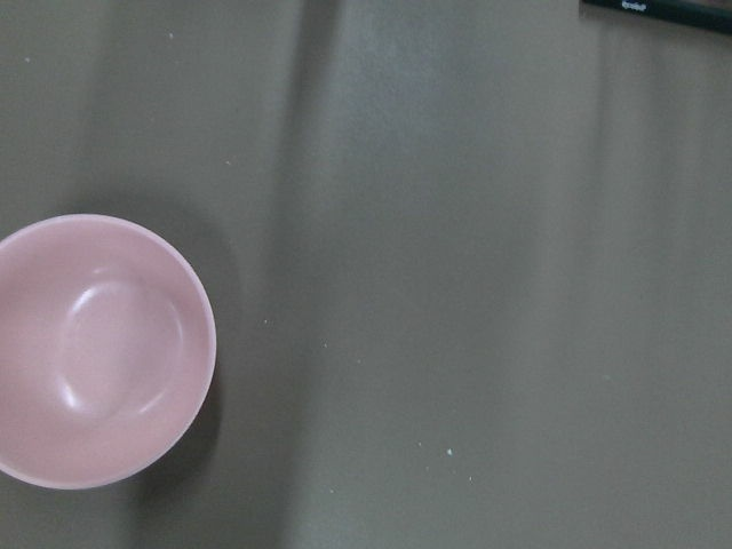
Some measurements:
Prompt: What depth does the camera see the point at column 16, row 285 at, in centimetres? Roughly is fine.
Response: Depth: 29 centimetres.

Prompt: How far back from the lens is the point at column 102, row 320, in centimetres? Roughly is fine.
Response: It's about 32 centimetres away.

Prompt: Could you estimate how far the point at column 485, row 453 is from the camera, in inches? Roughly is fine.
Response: It's 13 inches away.

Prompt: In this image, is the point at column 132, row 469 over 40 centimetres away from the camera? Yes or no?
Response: no

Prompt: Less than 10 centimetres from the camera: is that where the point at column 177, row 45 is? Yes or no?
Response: no

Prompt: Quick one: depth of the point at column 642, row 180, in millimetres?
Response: 344 millimetres from the camera.

